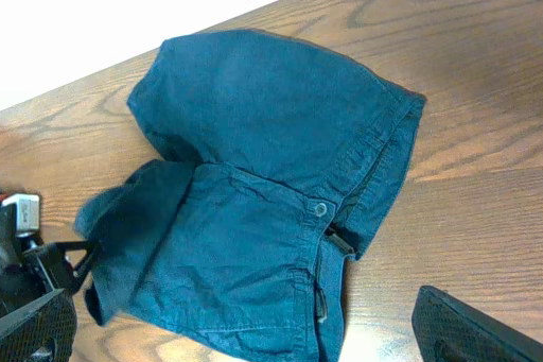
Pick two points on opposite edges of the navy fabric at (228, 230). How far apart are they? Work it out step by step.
Real size ≈ 46.3 cm
Endpoints: (190, 337), (297, 41)
Apparent size = √((297 - 190)² + (337 - 41)²) = 315 px
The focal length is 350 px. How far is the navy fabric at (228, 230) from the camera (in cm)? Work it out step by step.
Depth = focal length · real size / apparent size = 350 · 46.3 / 315 = 51.4 cm
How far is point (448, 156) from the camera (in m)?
0.415
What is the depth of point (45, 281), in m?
0.369
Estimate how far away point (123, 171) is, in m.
0.665
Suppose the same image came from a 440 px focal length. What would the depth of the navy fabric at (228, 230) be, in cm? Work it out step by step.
Depth = focal length · real size / apparent size = 440 · 46.3 / 315 = 64.7 cm
